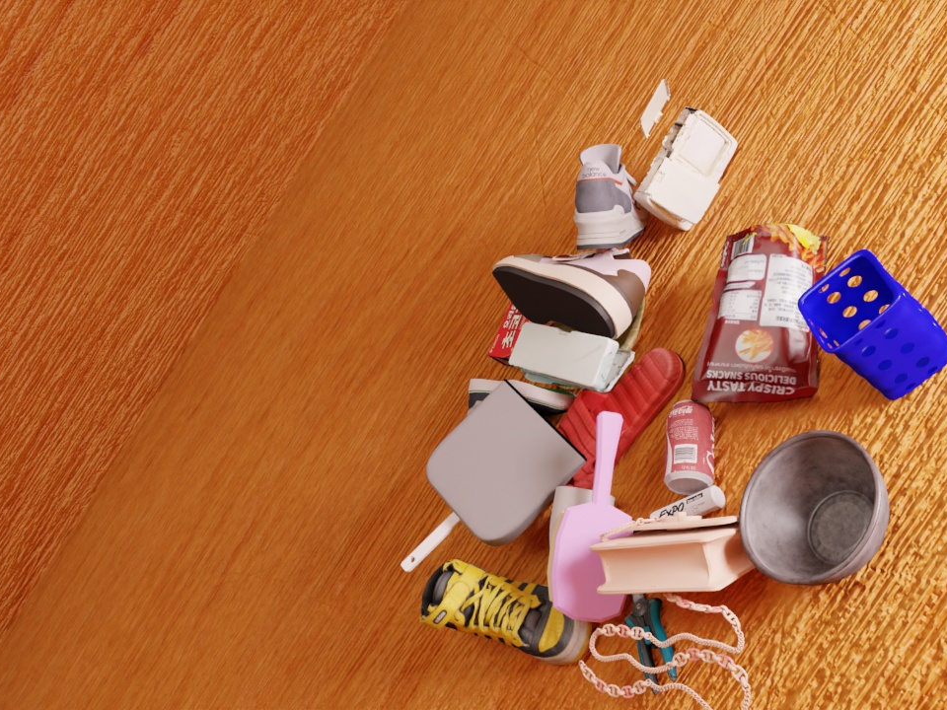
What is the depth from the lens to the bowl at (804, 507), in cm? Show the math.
Opposite edges: (814, 430), (813, 584)
True span parallel to the image plane: about 14.1 cm
Apparent span = sqrt((814 - 813)^2 + (584 - 430)^2) = 154 px
Focal length: about 910 px
Distance from the camera = focal length * true span / apparent span = 910 * 14.1 / 154 = 83.3 cm
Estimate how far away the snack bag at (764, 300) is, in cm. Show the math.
Opposite edges: (759, 225), (759, 401)
True span parallel to the image plane: about 19.5 cm
Apparent span = 401 - 225 = 176 px
Distance from the camera = focal length * true span / apparent span = 910 * 19.5 / 176 = 100.8 cm
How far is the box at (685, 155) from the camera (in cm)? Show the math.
Opposite edges: (703, 111), (647, 211)
True span parallel to the image plane: about 14.7 cm
Apparent span = sqrt((703 - 647)^2 + (211 - 111)^2) = 115 px
Distance from the camera = focal length * true span / apparent span = 910 * 14.7 / 115 = 116.3 cm
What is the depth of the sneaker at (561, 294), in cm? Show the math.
Opposite edges: (494, 267), (643, 298)
True span parallel to the image plane: about 20.9 cm
Apparent span = sqrt((643 - 494)^2 + (298 - 267)^2) = 152 px
Distance from the camera = focal length * true span / apparent span = 910 * 20.9 / 152 = 125.1 cm
